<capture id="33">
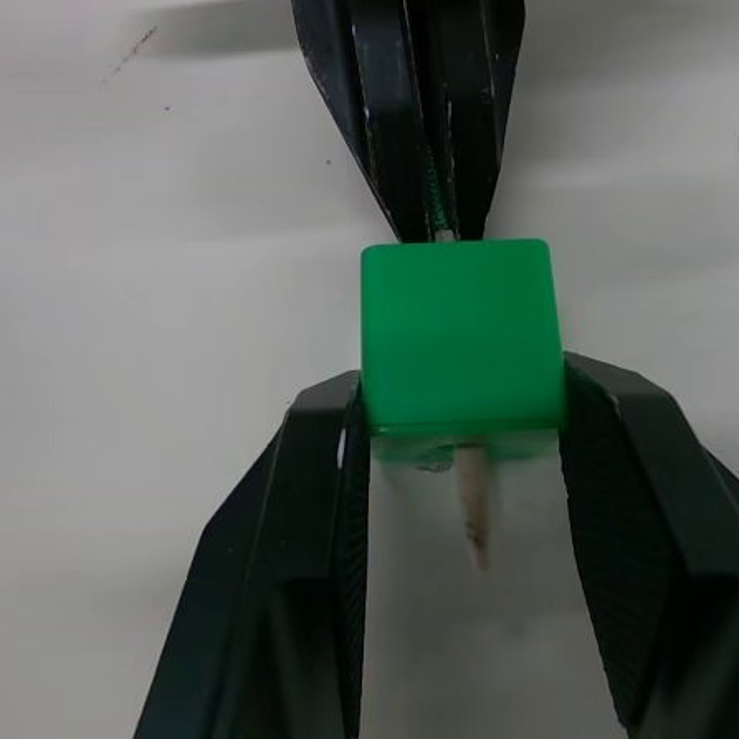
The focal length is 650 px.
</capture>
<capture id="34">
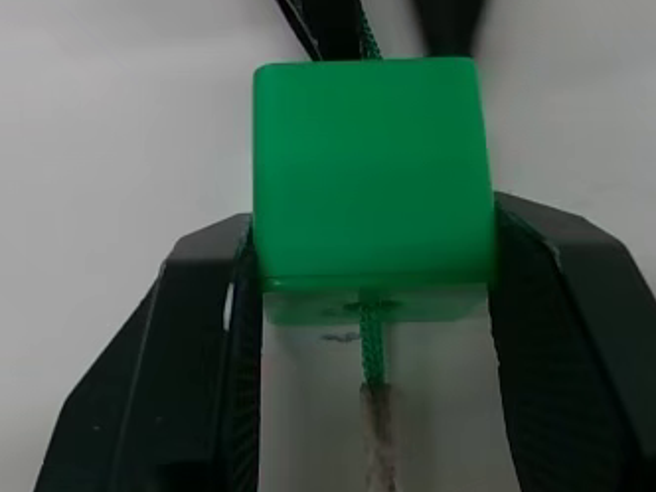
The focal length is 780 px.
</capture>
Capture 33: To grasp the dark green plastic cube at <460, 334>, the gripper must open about 1.0 inches.
